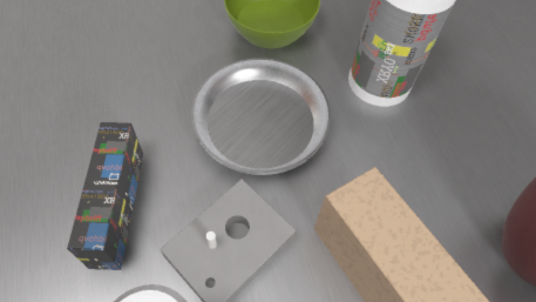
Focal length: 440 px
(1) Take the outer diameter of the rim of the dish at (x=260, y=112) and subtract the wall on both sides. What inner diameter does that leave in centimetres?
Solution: 13.4 cm
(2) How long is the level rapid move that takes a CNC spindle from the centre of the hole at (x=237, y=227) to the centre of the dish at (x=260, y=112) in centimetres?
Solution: 12.2 cm
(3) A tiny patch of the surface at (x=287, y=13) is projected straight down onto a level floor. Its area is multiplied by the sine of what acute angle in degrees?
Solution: 90 degrees
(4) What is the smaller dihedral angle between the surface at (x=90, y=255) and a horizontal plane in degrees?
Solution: 90 degrees
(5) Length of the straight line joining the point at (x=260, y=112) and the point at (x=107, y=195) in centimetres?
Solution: 18.0 cm
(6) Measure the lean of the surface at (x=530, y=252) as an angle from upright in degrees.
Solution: 7 degrees
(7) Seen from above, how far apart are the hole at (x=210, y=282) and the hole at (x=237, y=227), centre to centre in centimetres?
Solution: 5.0 cm
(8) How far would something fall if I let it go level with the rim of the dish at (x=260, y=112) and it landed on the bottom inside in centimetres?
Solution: 1.9 cm
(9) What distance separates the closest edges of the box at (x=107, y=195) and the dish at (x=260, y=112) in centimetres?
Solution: 5.3 cm
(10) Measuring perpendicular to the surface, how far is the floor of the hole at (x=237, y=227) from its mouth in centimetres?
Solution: 1.8 cm
